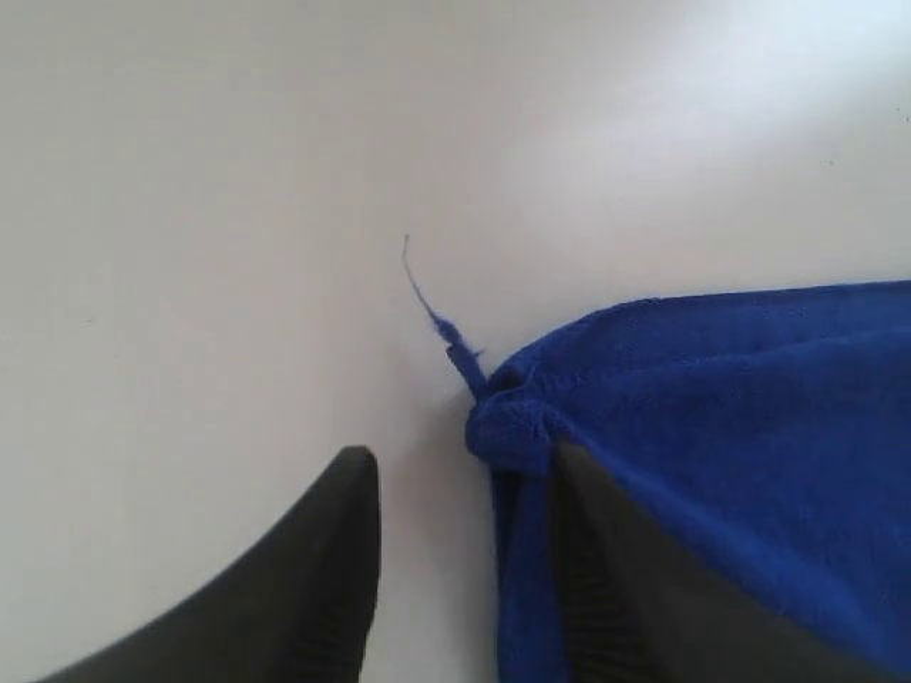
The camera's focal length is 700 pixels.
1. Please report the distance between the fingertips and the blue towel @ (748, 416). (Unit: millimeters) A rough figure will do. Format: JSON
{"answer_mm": 181}
